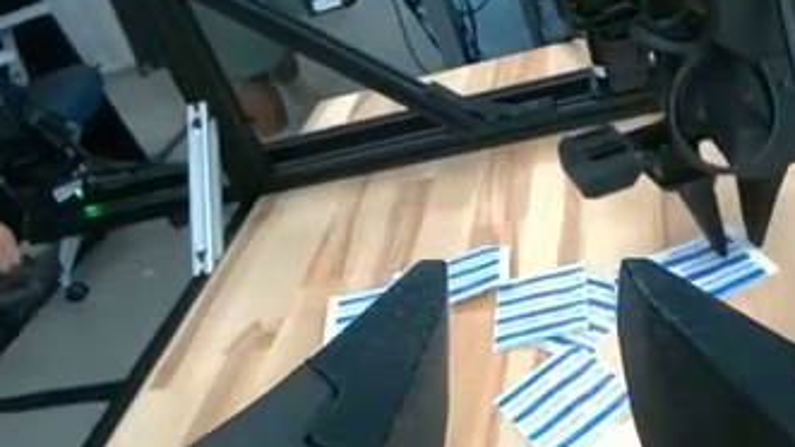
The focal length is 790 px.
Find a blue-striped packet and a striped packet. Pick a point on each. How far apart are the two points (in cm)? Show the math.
Blue-striped packet: pixel (568, 402), depth ≈ 42.1 cm
Striped packet: pixel (745, 272), depth ≈ 46.1 cm
Offset across the image ≈ 12.7 cm
Depth offset = 46.1 − 42.1 = 4.0 cm
Straight-line distance = √(offset across the image² + depth offset²) = √(12.7² + 4.0²) = 13.3 cm
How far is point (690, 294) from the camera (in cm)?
9.3
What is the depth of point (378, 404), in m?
0.066
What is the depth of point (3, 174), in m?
0.787
